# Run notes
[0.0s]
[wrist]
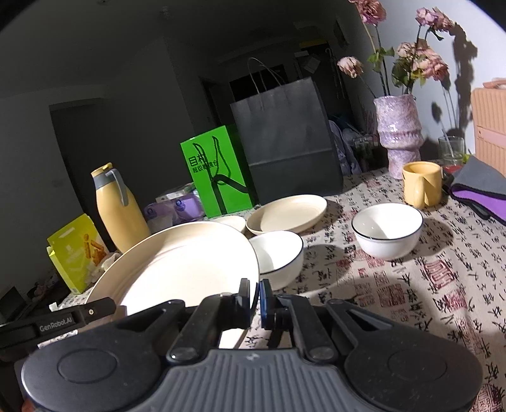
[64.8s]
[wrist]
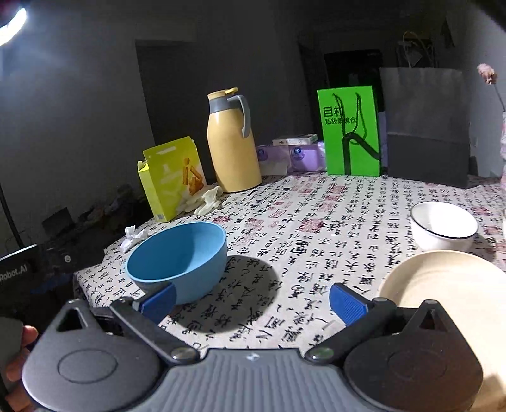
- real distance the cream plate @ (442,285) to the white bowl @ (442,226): 14.7 cm
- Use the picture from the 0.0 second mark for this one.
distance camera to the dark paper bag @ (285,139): 62.0 cm
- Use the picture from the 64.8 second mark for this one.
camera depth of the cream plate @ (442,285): 20.6 cm
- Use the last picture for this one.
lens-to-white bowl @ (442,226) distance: 29.8 cm
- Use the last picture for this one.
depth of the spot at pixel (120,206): 189.5 cm
